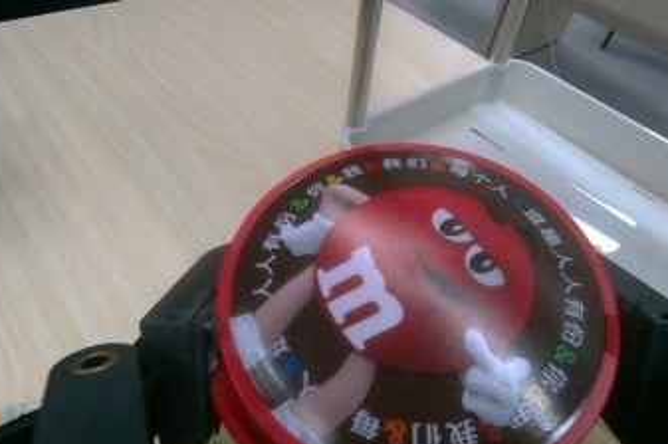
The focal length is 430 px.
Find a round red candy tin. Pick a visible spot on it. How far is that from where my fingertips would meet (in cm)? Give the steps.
Where the fingertips would meet: pixel (392, 262), depth ~ 11.2 cm
Round red candy tin: pixel (419, 326), depth ~ 7.1 cm
Forward = object depth - fingertip depth = 7.1 - 11.2 = -4.1 cm
Right of the fingertips ~ 0.1 cm
Down from the fingertips ~ 0.8 cm
Total distance = sqrt(forward**2 + right**2 + down**2) = sqrt((-4.1)**2 + 0.1**2 + 0.8**2) = 4.2 cm
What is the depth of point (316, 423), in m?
0.06
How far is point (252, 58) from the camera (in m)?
0.46
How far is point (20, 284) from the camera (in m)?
0.27
